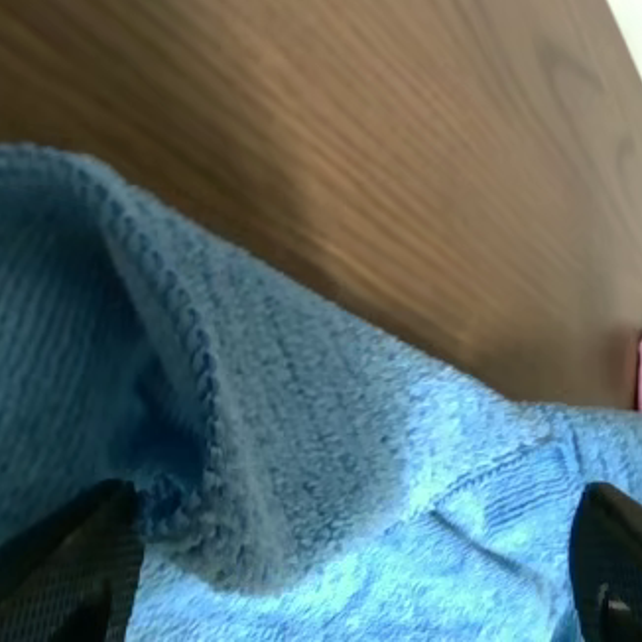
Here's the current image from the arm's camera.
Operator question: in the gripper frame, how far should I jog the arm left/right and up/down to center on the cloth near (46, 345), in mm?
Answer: 44 mm left / 23 mm up
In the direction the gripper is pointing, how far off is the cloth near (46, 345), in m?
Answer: 0.01 m
